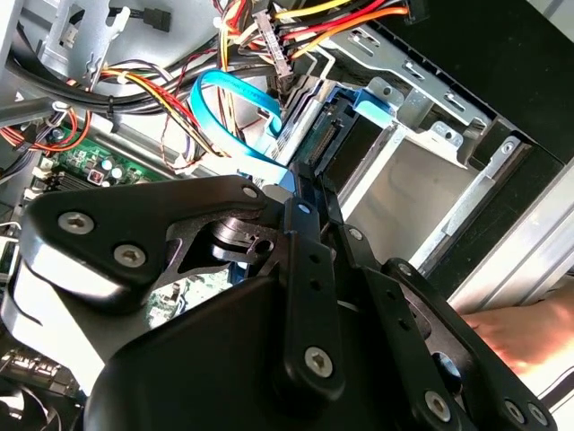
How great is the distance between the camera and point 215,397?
0.058 m

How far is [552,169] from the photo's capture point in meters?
0.152

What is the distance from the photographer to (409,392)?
0.214 feet

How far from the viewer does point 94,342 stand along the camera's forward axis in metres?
0.064

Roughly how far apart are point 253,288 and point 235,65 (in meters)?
0.175

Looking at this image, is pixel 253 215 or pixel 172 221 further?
pixel 253 215

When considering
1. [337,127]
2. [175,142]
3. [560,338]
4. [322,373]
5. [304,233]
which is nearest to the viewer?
[322,373]

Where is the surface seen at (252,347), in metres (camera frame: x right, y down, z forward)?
(-0.007, 0.026, 0.070)

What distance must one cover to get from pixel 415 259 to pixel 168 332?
138 millimetres

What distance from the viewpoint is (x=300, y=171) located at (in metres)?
0.153

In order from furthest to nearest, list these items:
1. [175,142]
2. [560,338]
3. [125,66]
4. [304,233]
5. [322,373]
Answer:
[560,338]
[175,142]
[125,66]
[304,233]
[322,373]

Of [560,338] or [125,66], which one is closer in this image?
[125,66]

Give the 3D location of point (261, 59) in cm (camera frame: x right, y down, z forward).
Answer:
(-1.5, -9.6, 22.1)

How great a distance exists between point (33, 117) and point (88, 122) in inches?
1.49

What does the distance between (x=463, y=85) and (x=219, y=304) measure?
123 millimetres

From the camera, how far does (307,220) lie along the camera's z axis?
0.119m

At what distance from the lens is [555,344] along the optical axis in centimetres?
36.0

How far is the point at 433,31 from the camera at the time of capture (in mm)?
127

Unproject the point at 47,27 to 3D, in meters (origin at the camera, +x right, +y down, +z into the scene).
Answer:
(-0.174, -0.137, 0.257)

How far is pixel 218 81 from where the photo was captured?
0.177 metres

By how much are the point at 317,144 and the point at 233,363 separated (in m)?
0.119

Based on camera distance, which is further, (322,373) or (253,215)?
(253,215)

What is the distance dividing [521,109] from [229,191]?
0.122 meters
